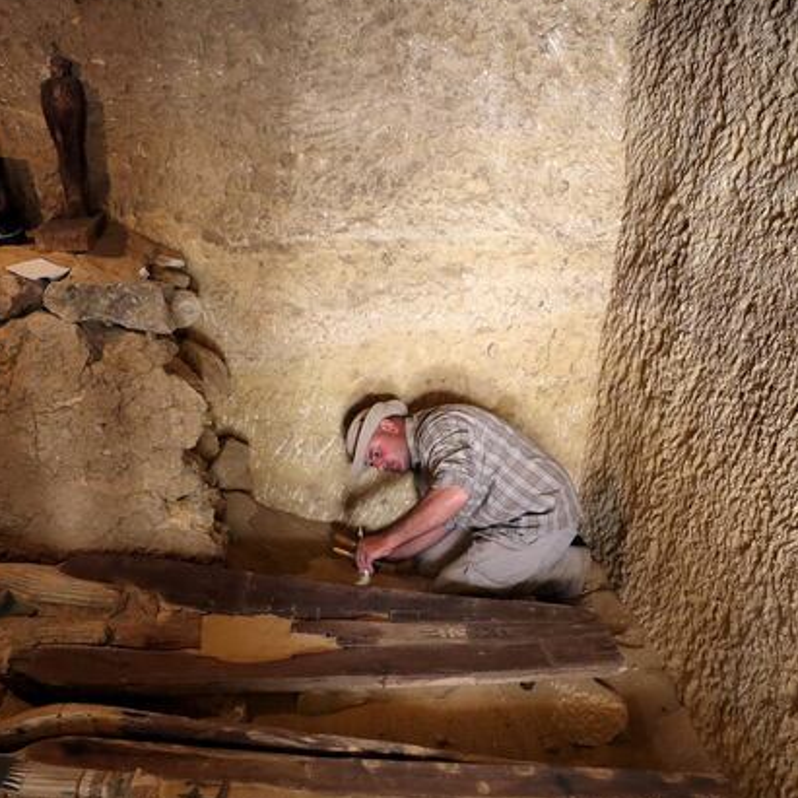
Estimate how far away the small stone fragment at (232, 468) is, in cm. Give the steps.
Edge pixels: (232, 437), (232, 491)
Physical span ~ 30.0 cm
Apparent span = 491 - 437 = 54 px
Focal length ~ 730 px
Distance from the camera = focal length * physical span / apparent span = 730 * 30.0 / 54 = 405.6 cm
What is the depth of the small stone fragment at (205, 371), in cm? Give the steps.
Edge pixels: (184, 337), (226, 405)
Physical span ~ 40.1 cm
Apparent span = sqrt((226 - 184)**2 + (405 - 337)**2) = 80 px
Distance from the camera = focal length * physical span / apparent span = 730 * 40.1 / 80 = 365.9 cm
